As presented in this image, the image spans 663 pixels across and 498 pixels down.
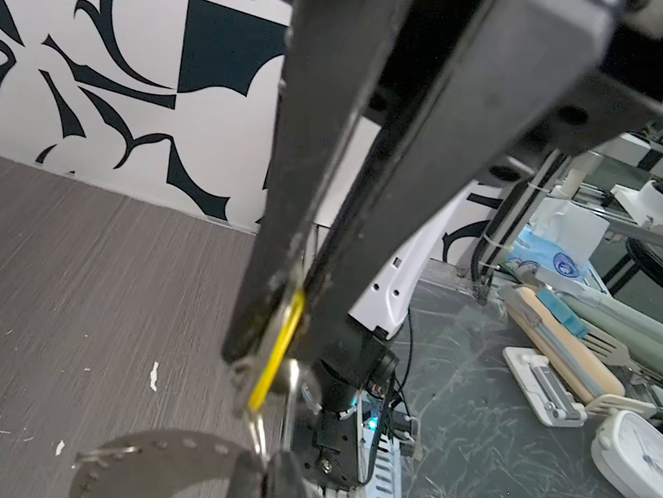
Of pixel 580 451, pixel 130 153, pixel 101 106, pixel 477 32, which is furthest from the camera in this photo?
pixel 130 153

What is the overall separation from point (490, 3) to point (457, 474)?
1.790ft

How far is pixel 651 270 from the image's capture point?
1509 millimetres

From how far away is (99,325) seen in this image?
507 millimetres

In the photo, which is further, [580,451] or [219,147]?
[219,147]

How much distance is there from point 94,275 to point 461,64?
585 mm

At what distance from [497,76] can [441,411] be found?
1.865 feet

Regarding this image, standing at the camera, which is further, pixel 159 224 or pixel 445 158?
pixel 159 224

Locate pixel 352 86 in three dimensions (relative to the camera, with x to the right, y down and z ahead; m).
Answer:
(0.003, -0.025, 0.075)

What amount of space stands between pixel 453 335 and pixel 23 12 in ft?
2.54

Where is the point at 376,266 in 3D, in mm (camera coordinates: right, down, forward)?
(7, 2, 80)

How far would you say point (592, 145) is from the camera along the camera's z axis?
119 millimetres

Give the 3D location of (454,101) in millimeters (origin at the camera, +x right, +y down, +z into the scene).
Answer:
(19, -22, 75)

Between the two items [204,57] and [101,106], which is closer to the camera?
[204,57]

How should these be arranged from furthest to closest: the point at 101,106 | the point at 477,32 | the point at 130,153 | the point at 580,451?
1. the point at 130,153
2. the point at 101,106
3. the point at 580,451
4. the point at 477,32

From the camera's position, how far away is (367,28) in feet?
0.24

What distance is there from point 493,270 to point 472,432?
29.0cm

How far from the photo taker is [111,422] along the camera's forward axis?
1.430 ft

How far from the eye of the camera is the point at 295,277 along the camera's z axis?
3.16 inches

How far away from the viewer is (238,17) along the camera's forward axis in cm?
59.9

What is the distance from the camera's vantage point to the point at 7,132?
27.48 inches

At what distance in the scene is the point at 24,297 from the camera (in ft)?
1.62

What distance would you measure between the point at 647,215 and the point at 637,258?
0.43m
